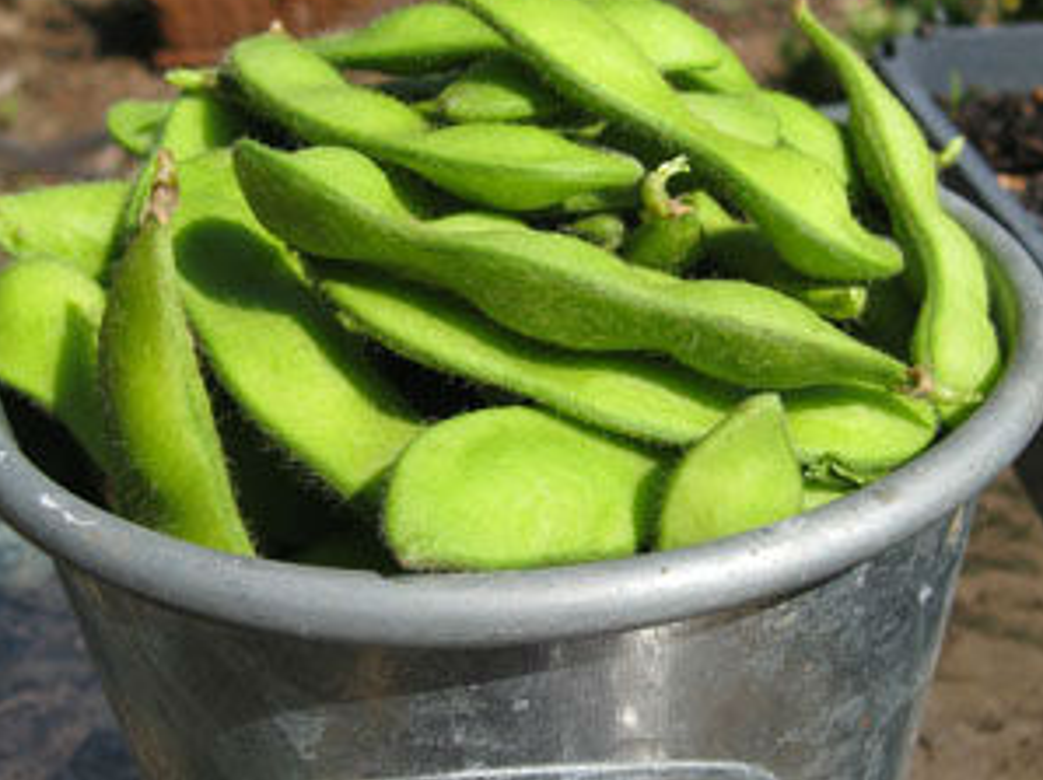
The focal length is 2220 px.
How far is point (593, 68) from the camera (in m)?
0.262
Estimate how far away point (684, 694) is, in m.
0.241
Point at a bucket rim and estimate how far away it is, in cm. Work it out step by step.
Position in the image: (526, 592)
Endpoints: (43, 550), (1030, 435)
Size in the image = √((1030 − 43)² + (550 − 435)²) = 994 px
Actual size ≈ 10.2 cm
Distance from the camera = focal length × actual size / size in the image = 2220 × 10.2 / 994 = 22.8 cm
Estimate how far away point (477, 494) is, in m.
0.236
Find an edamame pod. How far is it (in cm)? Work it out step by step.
Position in the image: (558, 281)
Endpoints: (243, 183), (901, 379)
Size in the image = √((901 − 243)² + (379 − 183)²) = 687 px
Actual size ≈ 7.5 cm
Distance from the camera = focal length × actual size / size in the image = 2220 × 7.5 / 687 = 24.2 cm
